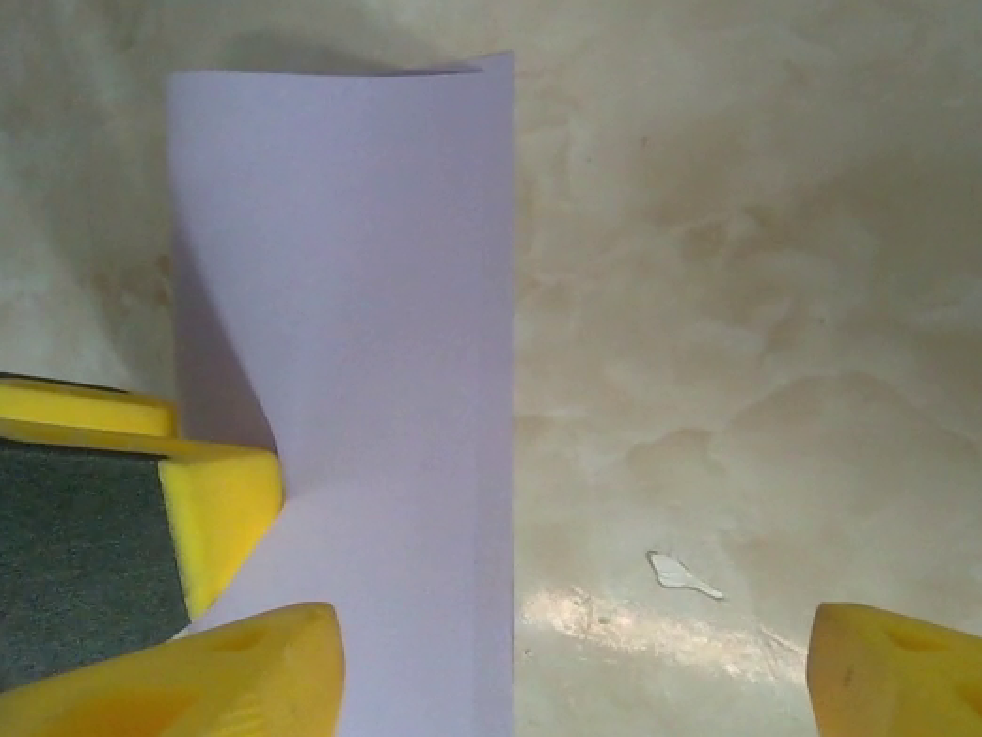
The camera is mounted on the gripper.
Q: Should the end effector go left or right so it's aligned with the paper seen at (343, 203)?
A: Confirmed: left.
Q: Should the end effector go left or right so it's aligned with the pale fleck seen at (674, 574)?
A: Confirmed: right.
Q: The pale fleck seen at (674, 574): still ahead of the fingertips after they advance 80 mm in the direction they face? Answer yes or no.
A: no
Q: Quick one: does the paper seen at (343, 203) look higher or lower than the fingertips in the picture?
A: In the picture, the paper seen at (343, 203) appears higher than the fingertips.
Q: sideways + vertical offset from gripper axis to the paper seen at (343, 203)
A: To center the paper seen at (343, 203) on the tool axis, the gripper moves 0.057 m left and 0.028 m up.
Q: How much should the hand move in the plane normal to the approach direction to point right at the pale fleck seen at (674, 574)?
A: The gripper should go 0.021 m right and 0.033 m down.
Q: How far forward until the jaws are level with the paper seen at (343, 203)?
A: Estimated 0.114 m.
